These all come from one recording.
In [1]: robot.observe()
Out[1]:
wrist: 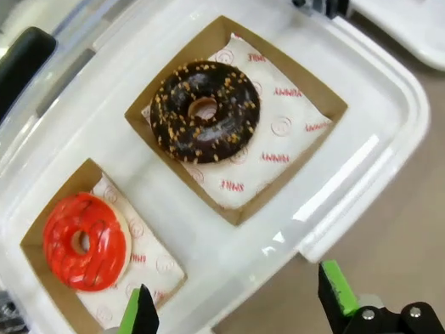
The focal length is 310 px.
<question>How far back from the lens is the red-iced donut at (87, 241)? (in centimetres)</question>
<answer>25.3 cm</answer>
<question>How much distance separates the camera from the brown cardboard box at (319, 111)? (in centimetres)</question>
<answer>25.1 cm</answer>
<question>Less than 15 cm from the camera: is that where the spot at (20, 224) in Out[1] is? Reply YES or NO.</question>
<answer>NO</answer>
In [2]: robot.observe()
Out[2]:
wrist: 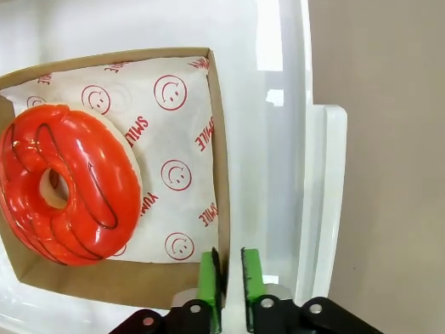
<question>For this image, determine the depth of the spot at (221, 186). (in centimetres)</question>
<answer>14.9 cm</answer>
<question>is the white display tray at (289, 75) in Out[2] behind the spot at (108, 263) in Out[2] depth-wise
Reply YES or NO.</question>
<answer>NO</answer>
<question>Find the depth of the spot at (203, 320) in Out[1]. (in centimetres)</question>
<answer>23.1 cm</answer>
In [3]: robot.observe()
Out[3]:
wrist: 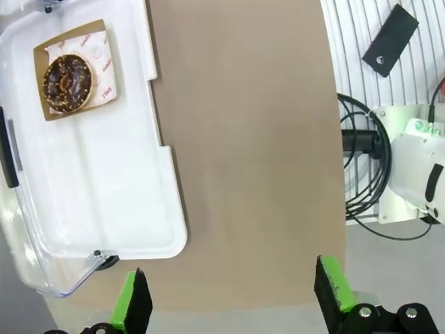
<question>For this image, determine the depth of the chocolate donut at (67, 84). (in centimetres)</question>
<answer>42.7 cm</answer>
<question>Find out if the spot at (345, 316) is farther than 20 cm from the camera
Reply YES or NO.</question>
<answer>NO</answer>
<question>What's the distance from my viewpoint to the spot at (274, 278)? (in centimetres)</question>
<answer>49.3 cm</answer>
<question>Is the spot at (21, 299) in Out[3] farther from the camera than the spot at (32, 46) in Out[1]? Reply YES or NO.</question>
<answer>YES</answer>
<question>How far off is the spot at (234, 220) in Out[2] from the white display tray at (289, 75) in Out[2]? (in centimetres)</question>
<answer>8.2 cm</answer>
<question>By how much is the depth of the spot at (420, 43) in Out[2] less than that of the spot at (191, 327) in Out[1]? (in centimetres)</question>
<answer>9.5 cm</answer>
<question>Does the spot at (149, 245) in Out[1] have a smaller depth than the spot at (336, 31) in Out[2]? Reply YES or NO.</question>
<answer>NO</answer>
